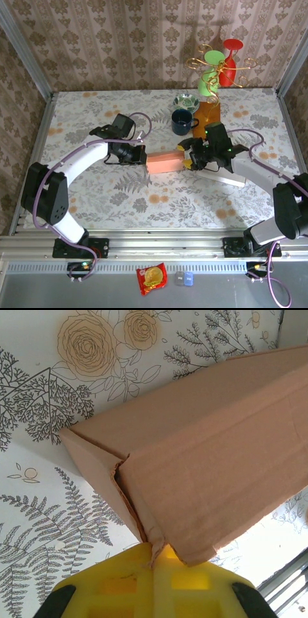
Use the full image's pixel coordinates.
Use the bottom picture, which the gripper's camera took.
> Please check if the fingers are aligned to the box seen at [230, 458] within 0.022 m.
No.
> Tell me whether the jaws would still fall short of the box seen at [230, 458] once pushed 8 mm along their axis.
Yes.
